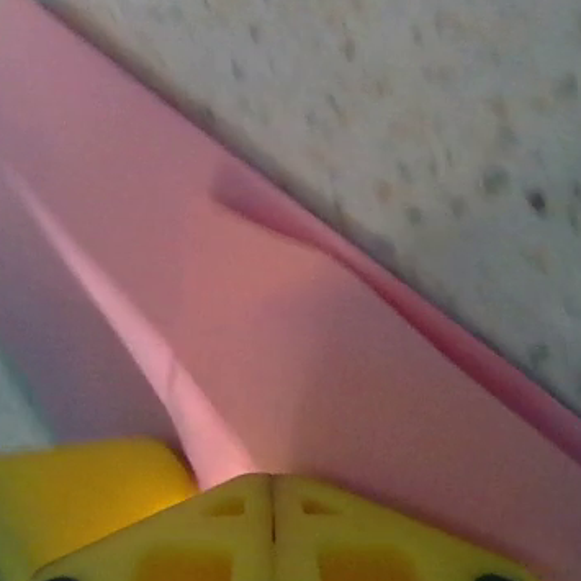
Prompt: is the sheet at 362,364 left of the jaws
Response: No

